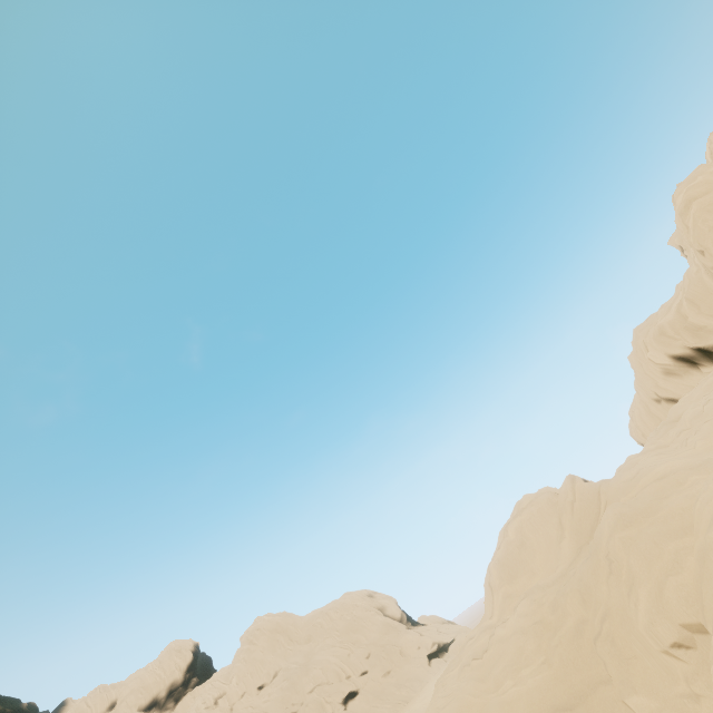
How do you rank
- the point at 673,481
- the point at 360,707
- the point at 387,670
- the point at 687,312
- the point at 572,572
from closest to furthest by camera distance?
the point at 673,481
the point at 572,572
the point at 687,312
the point at 360,707
the point at 387,670

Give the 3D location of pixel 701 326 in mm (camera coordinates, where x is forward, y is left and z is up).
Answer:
(23750, -22971, 1967)

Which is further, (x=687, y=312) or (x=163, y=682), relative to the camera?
(x=163, y=682)

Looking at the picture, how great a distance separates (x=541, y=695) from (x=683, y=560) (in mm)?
8327

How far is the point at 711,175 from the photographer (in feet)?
71.3

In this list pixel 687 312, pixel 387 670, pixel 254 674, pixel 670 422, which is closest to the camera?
pixel 670 422

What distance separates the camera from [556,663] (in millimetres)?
14797

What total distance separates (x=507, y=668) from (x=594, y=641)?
516cm

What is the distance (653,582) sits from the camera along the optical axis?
473 inches

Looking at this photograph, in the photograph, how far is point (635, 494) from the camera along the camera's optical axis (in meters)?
15.2

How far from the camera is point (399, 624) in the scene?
6375 cm

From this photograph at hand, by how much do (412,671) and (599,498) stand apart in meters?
57.6

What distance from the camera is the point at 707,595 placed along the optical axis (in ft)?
33.4

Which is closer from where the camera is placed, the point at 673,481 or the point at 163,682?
the point at 673,481

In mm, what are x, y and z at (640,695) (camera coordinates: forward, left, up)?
(11836, -9413, -11263)

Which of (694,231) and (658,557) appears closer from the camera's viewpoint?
(658,557)

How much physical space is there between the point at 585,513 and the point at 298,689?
218ft

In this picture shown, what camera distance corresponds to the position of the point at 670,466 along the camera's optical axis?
48.4 ft

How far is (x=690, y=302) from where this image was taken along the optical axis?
24.0m

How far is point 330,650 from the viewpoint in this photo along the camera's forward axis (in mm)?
63438

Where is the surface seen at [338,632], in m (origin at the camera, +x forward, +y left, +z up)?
(66.94, 3.45, -51.77)

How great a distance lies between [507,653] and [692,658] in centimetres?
845

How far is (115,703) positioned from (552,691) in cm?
10241
